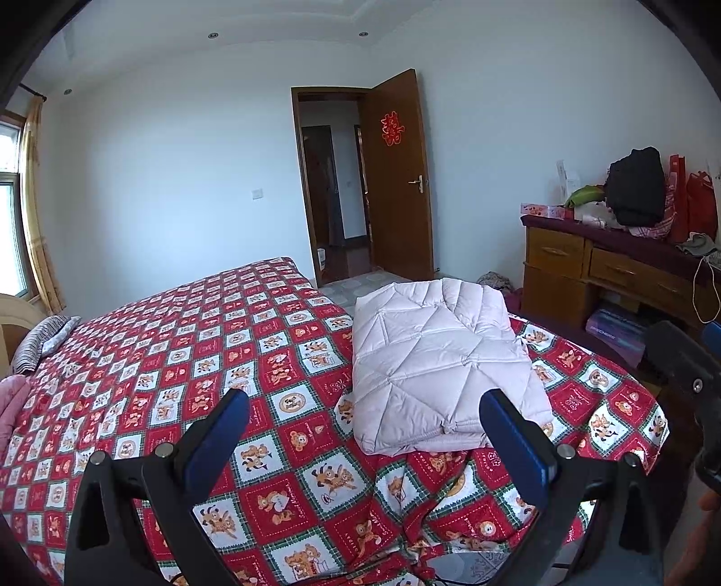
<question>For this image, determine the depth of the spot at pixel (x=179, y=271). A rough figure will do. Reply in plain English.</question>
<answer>The spot at pixel (x=179, y=271) sits 6 feet from the camera.</answer>
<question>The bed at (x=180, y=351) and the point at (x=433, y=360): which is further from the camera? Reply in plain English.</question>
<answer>Ranking the bed at (x=180, y=351) and the point at (x=433, y=360) by depth, the farther comes out as the bed.</answer>
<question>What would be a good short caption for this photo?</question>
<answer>Robot grippers in a bedroom</answer>
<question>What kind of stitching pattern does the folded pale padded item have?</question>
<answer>It is stitched with crossing lines that form triangles and other angular shapes.</answer>
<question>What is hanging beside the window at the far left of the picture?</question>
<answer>It is a yellowish-beige curtain.</answer>
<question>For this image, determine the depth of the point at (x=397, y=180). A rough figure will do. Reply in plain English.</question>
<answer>The scene depth at the point at (x=397, y=180) is 8 feet.</answer>
